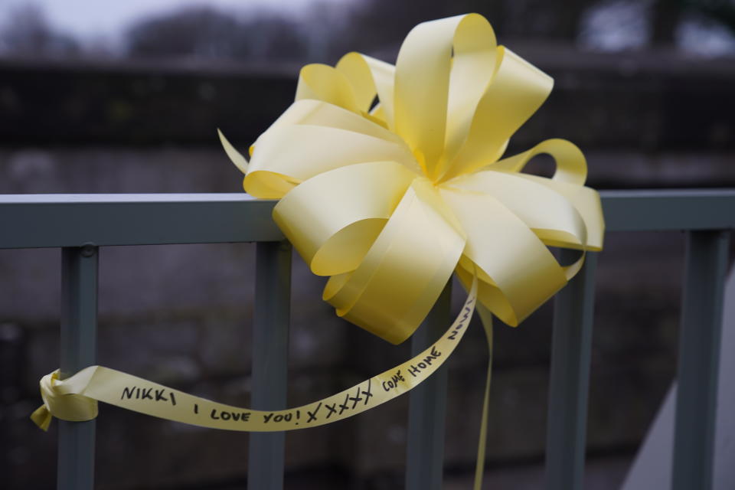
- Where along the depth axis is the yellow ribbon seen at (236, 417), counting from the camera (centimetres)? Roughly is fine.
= 75
